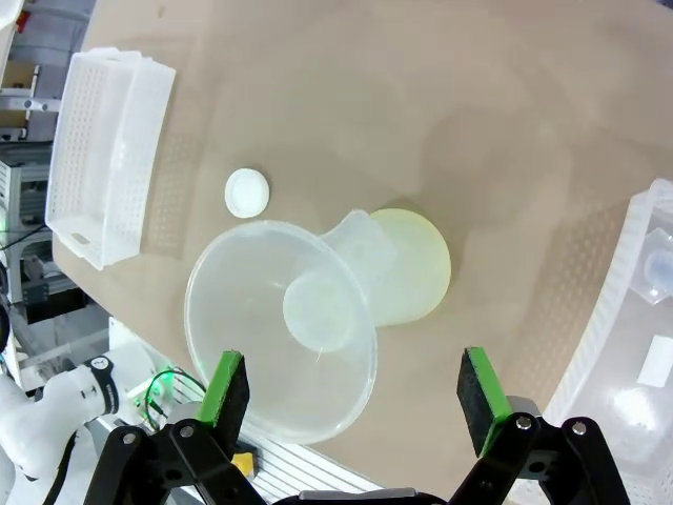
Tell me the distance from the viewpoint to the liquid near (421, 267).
Around 33.3 centimeters.
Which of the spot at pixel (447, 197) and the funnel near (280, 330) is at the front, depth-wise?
The funnel near (280, 330) is the nearer one.
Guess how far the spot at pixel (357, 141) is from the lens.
It's roughly 35.4 centimeters from the lens.
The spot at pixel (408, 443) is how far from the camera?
37.8 centimeters from the camera.
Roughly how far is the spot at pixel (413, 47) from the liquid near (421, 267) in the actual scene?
Around 20.6 centimeters, point to point.
